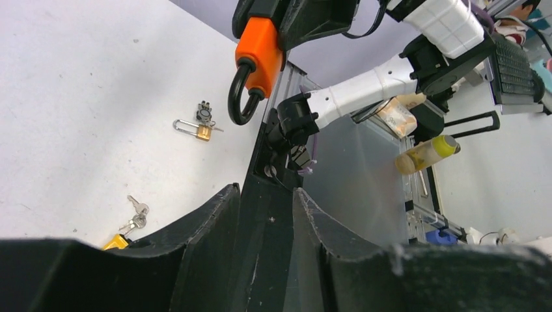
quick check: the surface at (x=202, y=228) or the surface at (x=379, y=155) closer to cam? -> the surface at (x=202, y=228)
How much distance separates the camera from the surface at (x=521, y=203) in cm? -> 189.5 cm
Estimate the distance that separates the surface at (x=129, y=50) and the surface at (x=379, y=155). Answer in cm. -> 73.4 cm
how far between the surface at (x=474, y=195) and the surface at (x=481, y=128)
Answer in cm. -> 86.8 cm
Distance from the surface at (x=202, y=228) to the surface at (x=150, y=147) in cm? -> 46.4 cm
Depth of the surface at (x=481, y=128) from the viewer in cm? -> 157.2 cm
